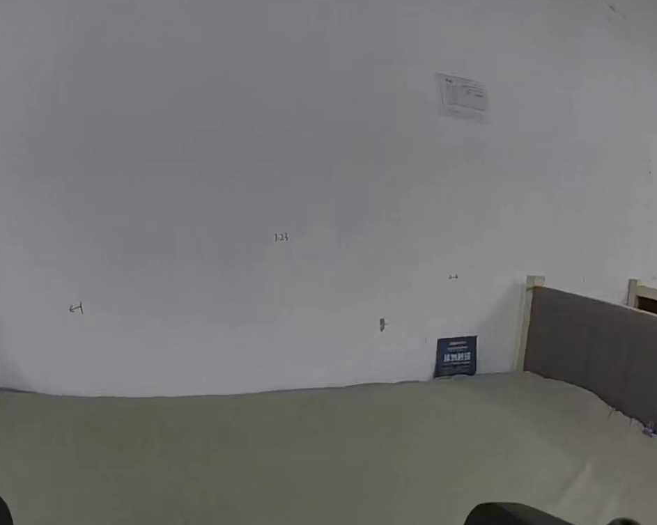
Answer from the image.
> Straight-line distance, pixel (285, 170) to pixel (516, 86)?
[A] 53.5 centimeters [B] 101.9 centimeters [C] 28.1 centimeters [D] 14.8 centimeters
B
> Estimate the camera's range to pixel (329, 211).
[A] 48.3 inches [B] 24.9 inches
A
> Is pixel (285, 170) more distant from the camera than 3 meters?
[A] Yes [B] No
B
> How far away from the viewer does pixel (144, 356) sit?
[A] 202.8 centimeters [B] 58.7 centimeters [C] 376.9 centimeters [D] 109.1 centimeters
D
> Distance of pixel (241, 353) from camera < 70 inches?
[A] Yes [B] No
A
